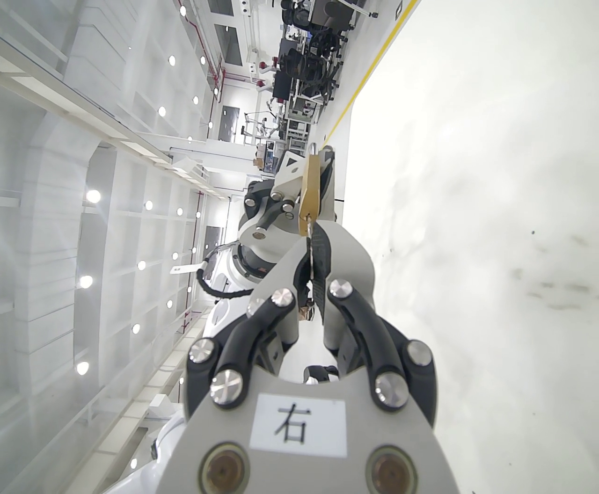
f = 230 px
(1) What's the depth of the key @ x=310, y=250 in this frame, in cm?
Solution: Looks like 12.9 centimetres.
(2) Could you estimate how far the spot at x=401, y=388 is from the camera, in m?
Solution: I'd estimate 0.064 metres.
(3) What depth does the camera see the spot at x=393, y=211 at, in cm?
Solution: It's about 36.3 centimetres away.
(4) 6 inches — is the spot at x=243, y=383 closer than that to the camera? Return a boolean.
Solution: true
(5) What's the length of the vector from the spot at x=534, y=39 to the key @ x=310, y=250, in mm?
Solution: About 253 millimetres, straight-line.
